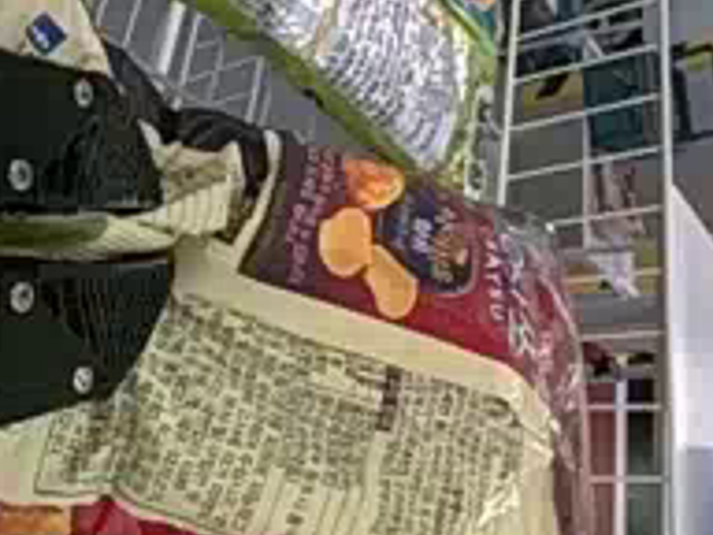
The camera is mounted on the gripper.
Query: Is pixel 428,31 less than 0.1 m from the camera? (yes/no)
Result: no
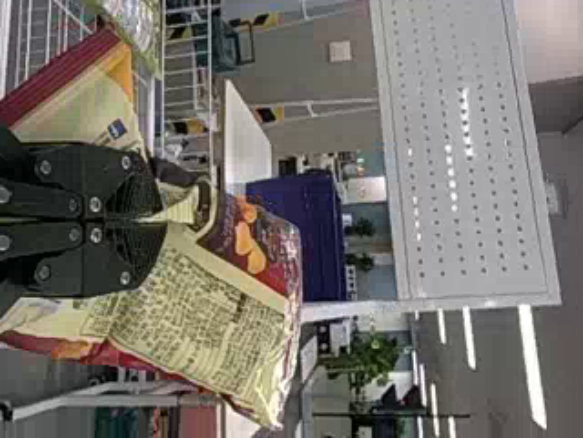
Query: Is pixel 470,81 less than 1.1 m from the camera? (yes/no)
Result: yes
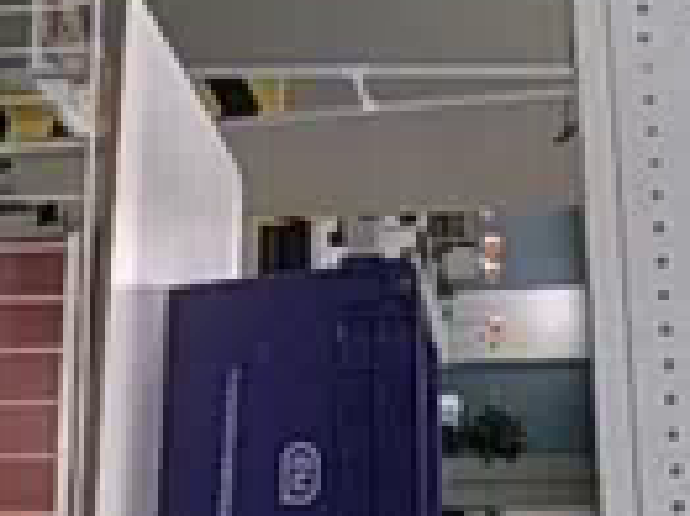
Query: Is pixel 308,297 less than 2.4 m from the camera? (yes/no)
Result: yes
